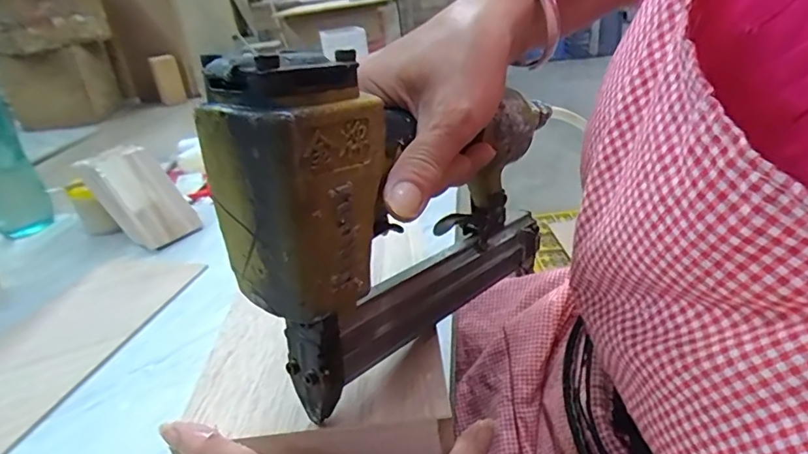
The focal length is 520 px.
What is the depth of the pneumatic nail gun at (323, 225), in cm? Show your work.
Edges: (316, 53), (316, 423)
Actual size ≈ 19.4 cm
Size in the image = 423 - 53 = 370 px
Depth = focal length * actual size / size in the image = 520 * 19.4 / 370 = 27.3 cm
